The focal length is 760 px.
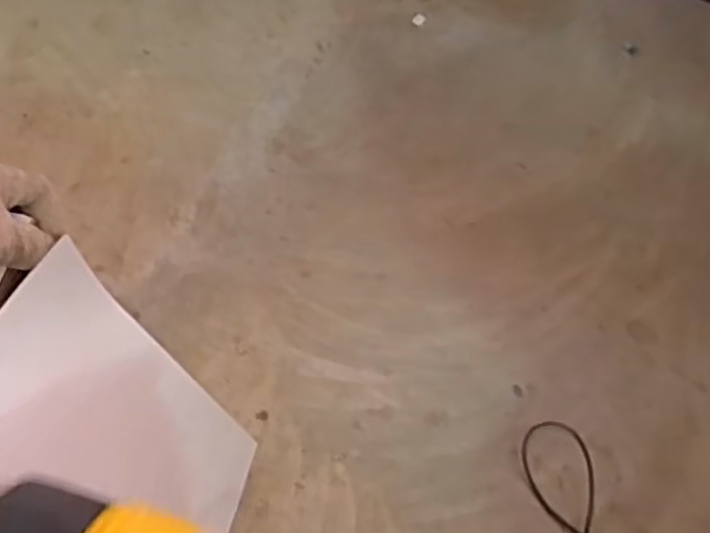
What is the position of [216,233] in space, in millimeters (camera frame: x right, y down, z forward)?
(-253, -60, 1385)

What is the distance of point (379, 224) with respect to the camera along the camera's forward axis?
1.353m

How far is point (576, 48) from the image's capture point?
143.7 cm

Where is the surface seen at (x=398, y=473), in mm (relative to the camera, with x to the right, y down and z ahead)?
(68, 324, 1205)

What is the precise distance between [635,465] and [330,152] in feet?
2.438

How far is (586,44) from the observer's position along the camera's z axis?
1.437 m

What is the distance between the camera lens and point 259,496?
1.238 metres

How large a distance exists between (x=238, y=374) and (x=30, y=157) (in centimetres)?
61.0

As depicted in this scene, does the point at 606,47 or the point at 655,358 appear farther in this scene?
the point at 606,47

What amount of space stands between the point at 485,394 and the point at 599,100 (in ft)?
1.910

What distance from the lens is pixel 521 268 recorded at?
132.1cm

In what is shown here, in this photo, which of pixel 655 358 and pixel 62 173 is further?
pixel 62 173

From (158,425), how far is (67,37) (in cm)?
103.0

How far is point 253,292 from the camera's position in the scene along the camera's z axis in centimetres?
135.2

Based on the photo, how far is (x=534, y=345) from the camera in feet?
4.086

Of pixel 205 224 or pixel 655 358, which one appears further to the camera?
pixel 205 224

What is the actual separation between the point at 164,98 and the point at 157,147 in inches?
3.95

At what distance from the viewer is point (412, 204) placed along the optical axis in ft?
4.411

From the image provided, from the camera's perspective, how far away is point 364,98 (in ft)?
4.786

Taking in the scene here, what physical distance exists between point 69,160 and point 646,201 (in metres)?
1.059

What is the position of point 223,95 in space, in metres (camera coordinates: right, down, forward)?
(-0.253, -0.330, 1.454)
